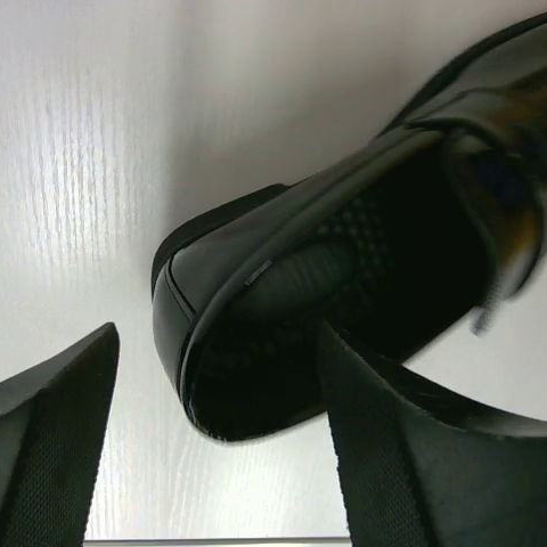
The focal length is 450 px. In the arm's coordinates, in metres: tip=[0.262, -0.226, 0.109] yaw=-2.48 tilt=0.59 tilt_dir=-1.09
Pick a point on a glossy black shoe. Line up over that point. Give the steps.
Glossy black shoe: pixel (381, 270)
Where the gripper would land: (213, 327)
Gap right in the image ≈ 0.094 m
Gap up in the image ≈ -0.005 m (measured in the arm's xy plane; from this camera angle, the point appears above the landing spot)
Image right, in the arm's axes = (cos(yaw), sin(yaw)) = (cos(-2.48), sin(-2.48)) = (-0.789, -0.614)
Image up, in the arm's axes = (-sin(yaw), cos(yaw)) = (0.614, -0.789)
Move = gap right × image right + gap up × image up = 0.094 × (-0.789, -0.614) + (-0.005) × (0.614, -0.789) = (-0.077, -0.054) m
New position = tip + move = (0.262, -0.226) + (-0.077, -0.054) = (0.185, -0.280) m
Length of the move = √((-0.077)² + (-0.054)²) = 0.094 m
Lined up to begin with (within 0.02 m)? 0.094 ≥ 0.02, so no
